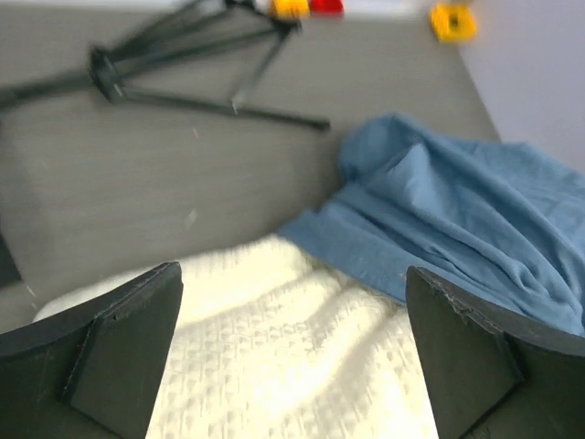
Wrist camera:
Give me the depth of the pillowcase at pixel <478, 229>. Answer in inches.
Answer:
14.1 in from the camera.
Are the camera and the pillow at pixel <277, 357> separated by more than 16 in?
Answer:
no
How far from the camera would you say the spot at <473, 45> is (inches)?
Answer:
Roughly 34.1 in from the viewpoint.
Give the depth of the spot at <465, 388> relative to the camera. Answer in inches.
Answer:
Its depth is about 3.7 in.
What is the Euclidean distance between the pillowcase at pixel <478, 229> and the spot at <401, 45> (inches)?
Answer:
Around 22.5 in.
